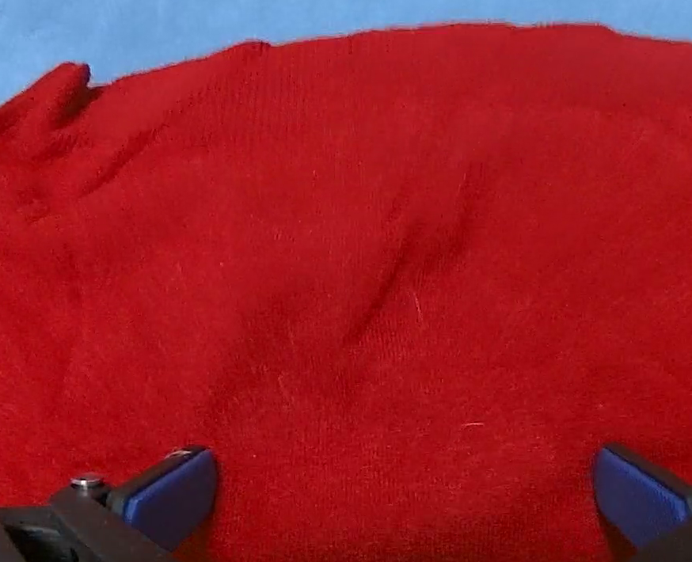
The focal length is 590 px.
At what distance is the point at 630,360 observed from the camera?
0.478ft

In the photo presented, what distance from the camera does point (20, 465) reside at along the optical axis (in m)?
0.145

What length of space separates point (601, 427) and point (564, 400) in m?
0.012

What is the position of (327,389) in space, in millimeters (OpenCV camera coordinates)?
(-5, 28, 151)

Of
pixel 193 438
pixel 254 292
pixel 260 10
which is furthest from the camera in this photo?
pixel 260 10

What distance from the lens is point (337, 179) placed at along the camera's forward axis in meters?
0.196

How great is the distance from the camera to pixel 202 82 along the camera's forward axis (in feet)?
0.791

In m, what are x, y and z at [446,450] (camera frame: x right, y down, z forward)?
(0.024, 0.041, 0.136)

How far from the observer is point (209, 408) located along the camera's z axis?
0.150 metres

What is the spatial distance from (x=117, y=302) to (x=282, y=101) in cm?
10.3

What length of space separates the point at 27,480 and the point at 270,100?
0.164m

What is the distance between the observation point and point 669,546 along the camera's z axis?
7.0cm

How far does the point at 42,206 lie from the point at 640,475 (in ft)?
0.717

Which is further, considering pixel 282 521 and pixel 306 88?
pixel 306 88

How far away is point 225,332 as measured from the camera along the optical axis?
0.539 ft

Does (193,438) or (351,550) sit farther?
(193,438)

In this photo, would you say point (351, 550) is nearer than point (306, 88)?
Yes

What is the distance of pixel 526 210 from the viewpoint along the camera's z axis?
0.592ft

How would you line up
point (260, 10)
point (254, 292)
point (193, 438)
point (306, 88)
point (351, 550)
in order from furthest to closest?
point (260, 10) → point (306, 88) → point (254, 292) → point (193, 438) → point (351, 550)

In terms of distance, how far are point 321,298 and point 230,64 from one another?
137 mm

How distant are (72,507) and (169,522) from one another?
0.029 metres

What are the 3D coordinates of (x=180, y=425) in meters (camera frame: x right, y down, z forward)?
(-0.044, 0.037, 0.148)

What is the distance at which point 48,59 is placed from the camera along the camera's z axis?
293 millimetres
